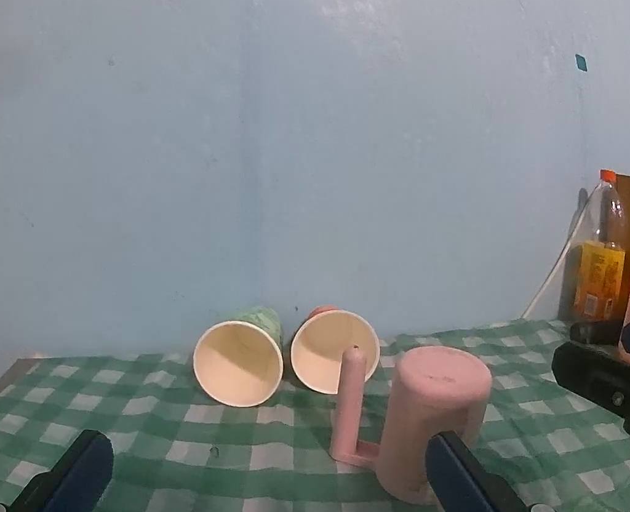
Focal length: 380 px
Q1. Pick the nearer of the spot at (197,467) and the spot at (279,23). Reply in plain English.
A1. Of the spot at (197,467) and the spot at (279,23), the lower depth value goes to the spot at (197,467).

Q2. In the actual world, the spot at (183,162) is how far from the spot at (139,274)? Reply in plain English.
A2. Between the spot at (183,162) and the spot at (139,274), the distance is 15.0 centimetres.

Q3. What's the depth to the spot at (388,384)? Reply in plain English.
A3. The spot at (388,384) is at a depth of 38.6 centimetres.

